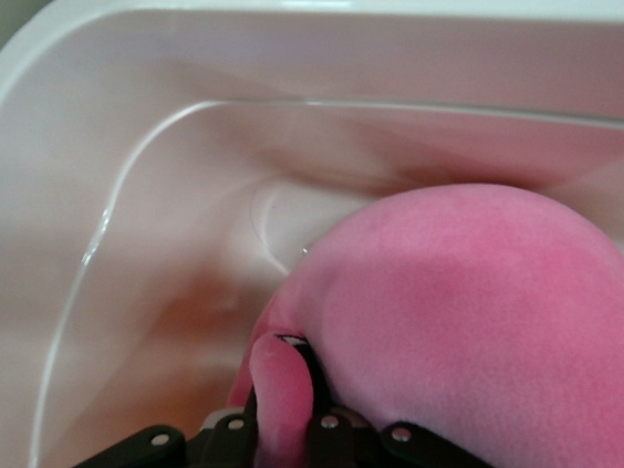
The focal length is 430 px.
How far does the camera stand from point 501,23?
0.269ft

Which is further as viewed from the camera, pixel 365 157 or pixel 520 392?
pixel 365 157

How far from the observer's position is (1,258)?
0.132 metres

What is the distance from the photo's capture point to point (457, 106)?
121 millimetres

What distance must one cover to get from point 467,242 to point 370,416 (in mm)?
65

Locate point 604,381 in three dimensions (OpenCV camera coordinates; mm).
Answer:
(81, 41, 116)

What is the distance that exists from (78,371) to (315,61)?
5.62 inches

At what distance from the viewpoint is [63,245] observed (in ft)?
0.474

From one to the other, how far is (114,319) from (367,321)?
0.103 meters

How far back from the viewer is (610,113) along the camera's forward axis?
0.102 metres

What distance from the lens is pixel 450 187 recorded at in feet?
0.530

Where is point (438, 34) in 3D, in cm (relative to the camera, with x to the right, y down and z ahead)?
(2.7, -4.2, 8.9)

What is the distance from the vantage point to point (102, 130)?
0.137m

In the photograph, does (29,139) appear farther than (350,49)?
Yes

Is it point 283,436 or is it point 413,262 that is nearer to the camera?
point 283,436

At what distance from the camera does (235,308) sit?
0.732ft

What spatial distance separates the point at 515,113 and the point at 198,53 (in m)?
0.089

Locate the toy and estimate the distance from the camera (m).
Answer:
(496, 321), 0.131 m
